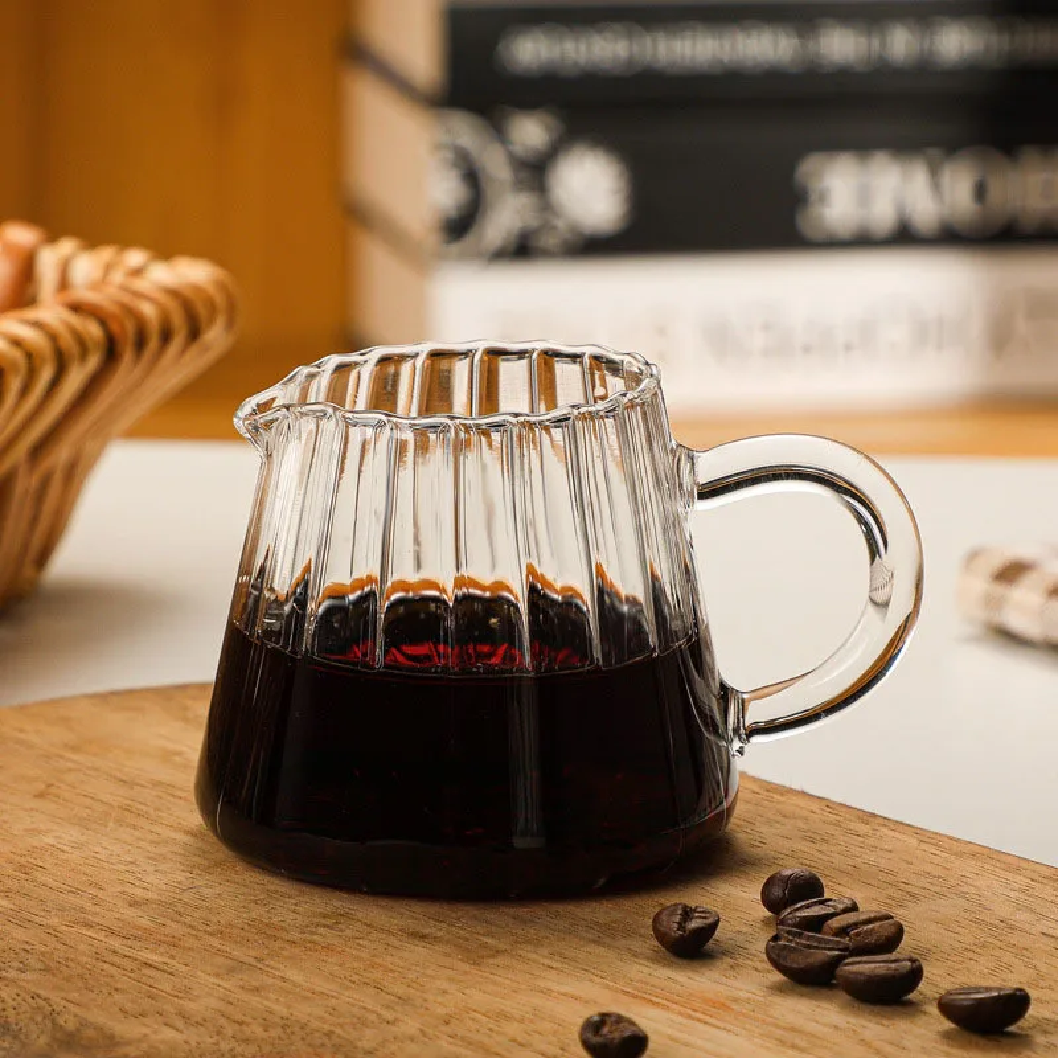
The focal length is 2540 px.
Q1. So how far away from us is the glass rim at column 425, row 348 in this picture?
A1. 38.8 centimetres

Q2. How far from the camera would you say the point at column 523, row 366 is?
A2. 38.3 centimetres

Q3. Okay, the glass handle at column 882, row 553 versus the coffee bean at column 984, row 1008: which one's closer to the camera?
A3. the coffee bean

Q4. need distance the glass handle at column 882, row 553 to the coffee bean at column 984, row 1008
A4. 7.8 centimetres

